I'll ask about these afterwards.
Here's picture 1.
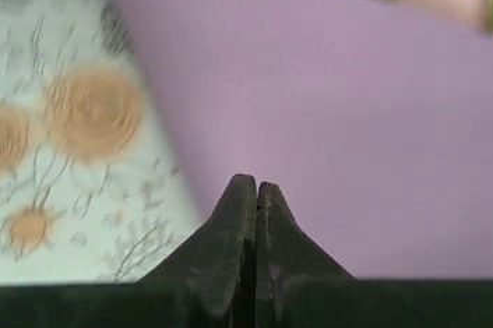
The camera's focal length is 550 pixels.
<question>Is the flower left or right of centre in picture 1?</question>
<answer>Left.</answer>
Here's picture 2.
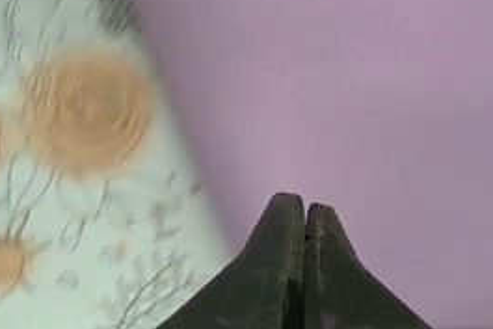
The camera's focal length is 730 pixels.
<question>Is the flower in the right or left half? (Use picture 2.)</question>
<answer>Left.</answer>
